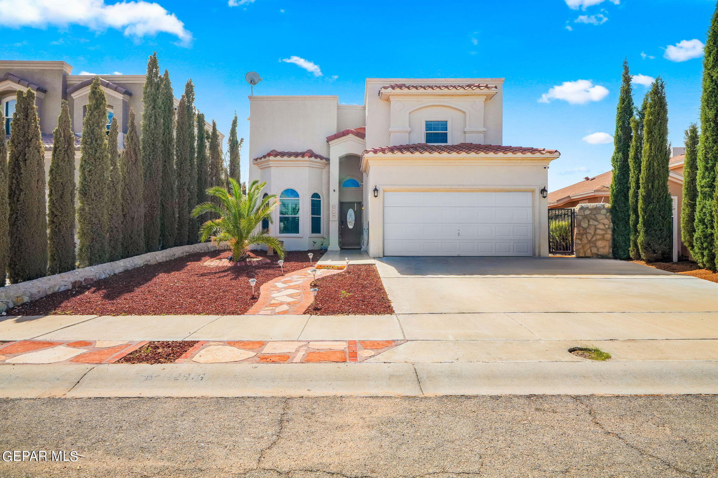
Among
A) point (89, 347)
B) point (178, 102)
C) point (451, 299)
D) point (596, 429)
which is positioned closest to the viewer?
point (596, 429)

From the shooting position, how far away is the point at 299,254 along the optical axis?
1595cm

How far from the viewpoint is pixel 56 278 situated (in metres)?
8.15

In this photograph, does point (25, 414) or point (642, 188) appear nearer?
point (25, 414)

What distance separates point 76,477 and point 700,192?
48.2ft

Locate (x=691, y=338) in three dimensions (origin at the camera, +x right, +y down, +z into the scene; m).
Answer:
(4.53, 1.36, 5.14)

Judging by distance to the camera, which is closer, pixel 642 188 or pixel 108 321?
pixel 108 321

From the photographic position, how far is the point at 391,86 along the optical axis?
52.4ft

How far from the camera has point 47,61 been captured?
19.1m

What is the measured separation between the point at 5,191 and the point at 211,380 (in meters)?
7.10

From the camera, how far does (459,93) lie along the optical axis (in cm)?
1602

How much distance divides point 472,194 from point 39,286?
484 inches

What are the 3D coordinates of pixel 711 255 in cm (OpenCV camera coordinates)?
(976, 47, 1045)

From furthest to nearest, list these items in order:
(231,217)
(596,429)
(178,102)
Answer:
(178,102) > (231,217) > (596,429)

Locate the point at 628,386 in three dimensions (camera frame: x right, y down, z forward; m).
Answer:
(2.76, 1.51, 3.86)

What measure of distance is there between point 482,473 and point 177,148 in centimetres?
1640

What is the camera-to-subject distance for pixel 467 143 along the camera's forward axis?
1609 centimetres

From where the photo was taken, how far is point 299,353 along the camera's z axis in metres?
4.67

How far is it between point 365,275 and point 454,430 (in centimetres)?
709

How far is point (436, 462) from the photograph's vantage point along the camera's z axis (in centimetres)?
263

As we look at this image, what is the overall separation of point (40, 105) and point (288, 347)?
22.3 metres

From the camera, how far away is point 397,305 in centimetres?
714

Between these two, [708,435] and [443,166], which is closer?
[708,435]
